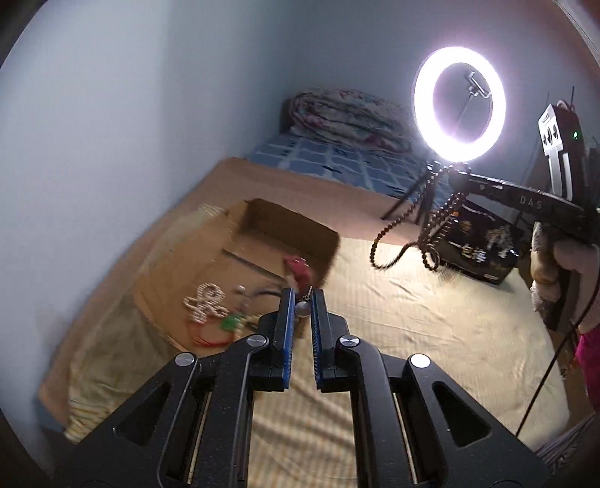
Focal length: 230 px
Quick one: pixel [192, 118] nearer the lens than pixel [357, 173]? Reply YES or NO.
YES

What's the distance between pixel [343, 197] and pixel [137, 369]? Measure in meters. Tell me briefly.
Close to 0.577 m.

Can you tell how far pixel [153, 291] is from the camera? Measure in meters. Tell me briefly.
Depth: 0.224 m.

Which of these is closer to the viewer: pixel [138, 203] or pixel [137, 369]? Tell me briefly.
The nearer one is pixel [137, 369].

